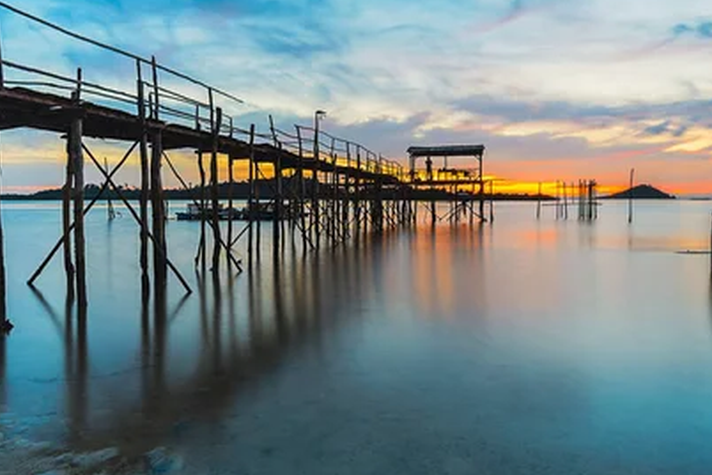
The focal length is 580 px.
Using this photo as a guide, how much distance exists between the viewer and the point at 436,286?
690 inches

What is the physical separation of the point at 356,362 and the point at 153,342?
3800mm

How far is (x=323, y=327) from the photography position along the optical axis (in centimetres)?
1180

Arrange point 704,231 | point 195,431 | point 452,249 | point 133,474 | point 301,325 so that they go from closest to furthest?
point 133,474 < point 195,431 < point 301,325 < point 452,249 < point 704,231

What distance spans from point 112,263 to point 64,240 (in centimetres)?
1071

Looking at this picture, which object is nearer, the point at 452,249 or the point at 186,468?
the point at 186,468

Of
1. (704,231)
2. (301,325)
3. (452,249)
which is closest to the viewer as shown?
(301,325)

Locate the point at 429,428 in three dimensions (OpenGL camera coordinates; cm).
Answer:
(81, -209, -645)

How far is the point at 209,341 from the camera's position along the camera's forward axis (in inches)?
416

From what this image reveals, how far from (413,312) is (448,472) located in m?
8.07

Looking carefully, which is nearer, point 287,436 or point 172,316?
point 287,436

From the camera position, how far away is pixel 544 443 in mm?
6076

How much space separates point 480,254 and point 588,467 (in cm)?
2268

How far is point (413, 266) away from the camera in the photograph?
2222 cm

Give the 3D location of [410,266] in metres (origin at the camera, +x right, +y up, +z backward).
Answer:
(2.08, -1.11, -22.17)

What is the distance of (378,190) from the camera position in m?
43.2

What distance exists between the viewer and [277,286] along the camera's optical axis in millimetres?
16953

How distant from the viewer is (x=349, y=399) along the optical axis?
7.42 m

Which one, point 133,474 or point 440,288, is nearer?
point 133,474

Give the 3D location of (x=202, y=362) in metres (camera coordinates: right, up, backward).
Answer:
(-2.36, -1.93, -9.20)

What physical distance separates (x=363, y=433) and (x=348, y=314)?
680 centimetres

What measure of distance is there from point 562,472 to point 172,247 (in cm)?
2995

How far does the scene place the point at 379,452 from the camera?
5.79 m
